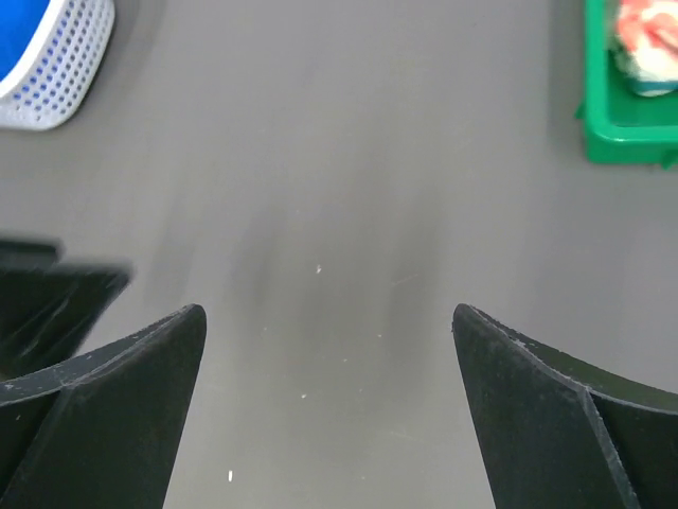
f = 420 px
Between point column 529, row 488 and point column 322, row 321, which is at greater depth? Answer in JSON. Answer: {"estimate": "point column 322, row 321"}
For this image, is the camera closer to point column 373, row 328 or not, when compared with point column 102, row 174? Answer in JSON. Answer: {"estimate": true}
How far back from the lens is point column 186, row 190? I need it in centimetres. Answer in JSON. Answer: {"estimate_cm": 42.1}
depth from camera for point column 210, row 231
I need it in centimetres. Answer in JSON. Answer: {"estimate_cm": 40.1}
Work out how far point column 193, row 287 is from the camera's viewpoint. I need it in centimetres. Answer in JSON. Answer: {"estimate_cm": 39.0}
How long would a straight line from point column 210, row 231 to point column 529, row 488 be? I need it in centimetres. Answer in JSON. Answer: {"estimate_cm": 36.0}
